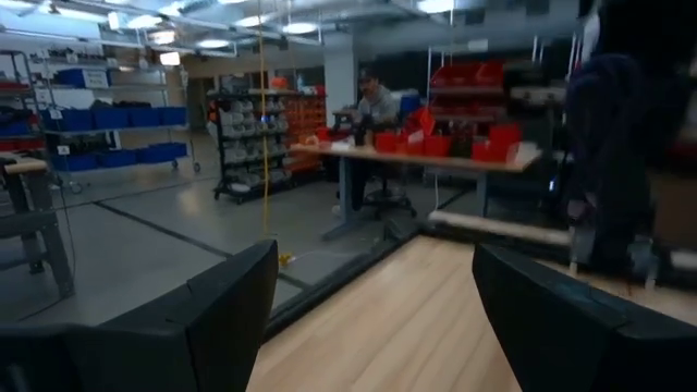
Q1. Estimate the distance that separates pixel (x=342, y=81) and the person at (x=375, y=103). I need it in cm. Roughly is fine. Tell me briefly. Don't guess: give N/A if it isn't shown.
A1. approx 244 cm

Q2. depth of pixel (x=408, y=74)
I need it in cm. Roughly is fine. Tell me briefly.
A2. It's roughly 520 cm from the lens.

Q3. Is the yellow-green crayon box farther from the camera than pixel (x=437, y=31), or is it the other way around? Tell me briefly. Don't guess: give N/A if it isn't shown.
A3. N/A

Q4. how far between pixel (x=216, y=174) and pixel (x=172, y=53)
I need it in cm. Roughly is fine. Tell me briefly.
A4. I'd say 200 cm.

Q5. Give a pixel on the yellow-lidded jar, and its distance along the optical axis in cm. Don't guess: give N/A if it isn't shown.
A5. N/A

